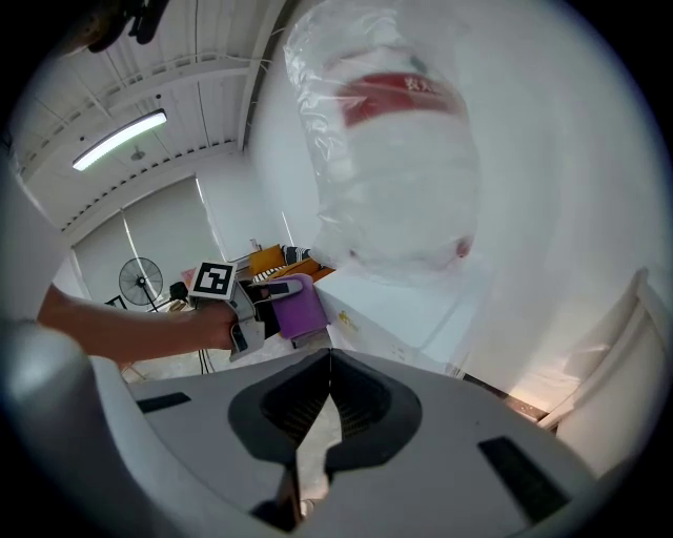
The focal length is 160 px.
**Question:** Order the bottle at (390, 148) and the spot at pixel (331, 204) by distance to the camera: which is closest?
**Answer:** The bottle at (390, 148) is in front.

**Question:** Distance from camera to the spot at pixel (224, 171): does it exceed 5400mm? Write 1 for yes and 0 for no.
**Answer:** 0

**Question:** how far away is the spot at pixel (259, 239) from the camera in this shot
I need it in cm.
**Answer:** The camera is 277.5cm from the spot at pixel (259, 239).

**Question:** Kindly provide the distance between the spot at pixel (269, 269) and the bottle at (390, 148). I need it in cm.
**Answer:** Roughly 247.5cm.

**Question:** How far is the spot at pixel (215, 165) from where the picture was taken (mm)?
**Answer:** Its depth is about 2180mm.

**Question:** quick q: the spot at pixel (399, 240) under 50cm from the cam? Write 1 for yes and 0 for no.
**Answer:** 1

